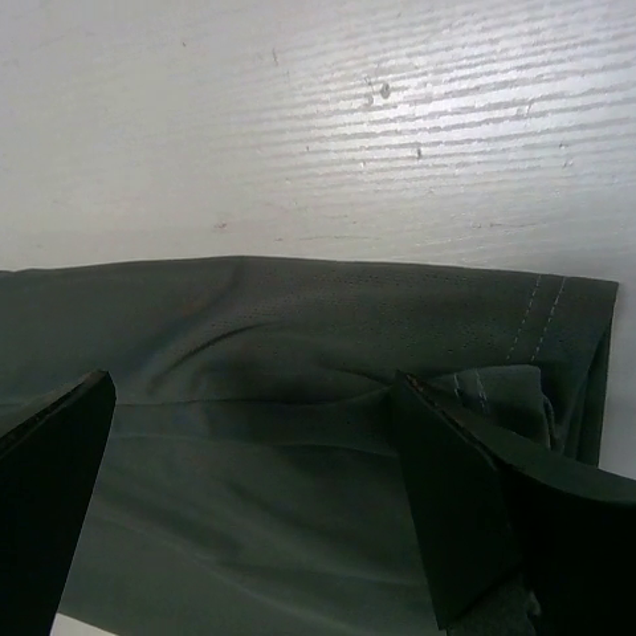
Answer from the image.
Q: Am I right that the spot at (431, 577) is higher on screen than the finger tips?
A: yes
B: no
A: B
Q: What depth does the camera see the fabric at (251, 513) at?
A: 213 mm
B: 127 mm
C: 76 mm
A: A
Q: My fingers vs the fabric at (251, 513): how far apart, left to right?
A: Left by 3 mm.
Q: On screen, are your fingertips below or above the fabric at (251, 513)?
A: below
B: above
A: B
